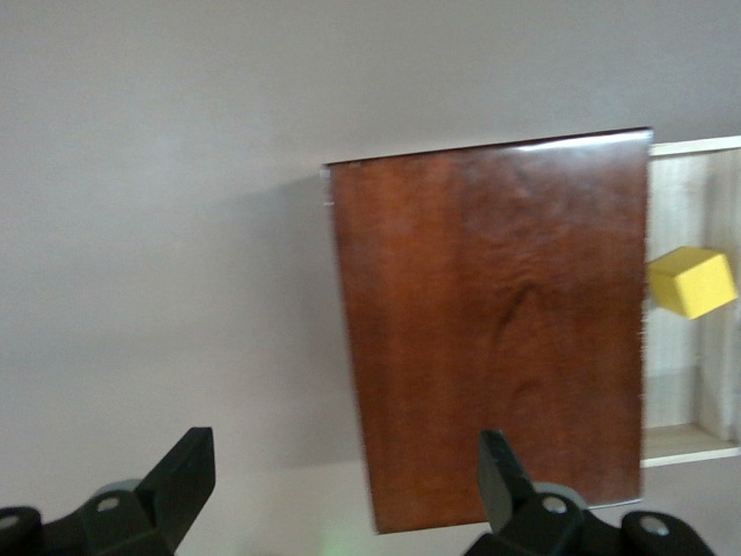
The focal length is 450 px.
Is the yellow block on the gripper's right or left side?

right

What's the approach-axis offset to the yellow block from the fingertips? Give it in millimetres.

246

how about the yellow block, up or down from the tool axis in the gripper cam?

up

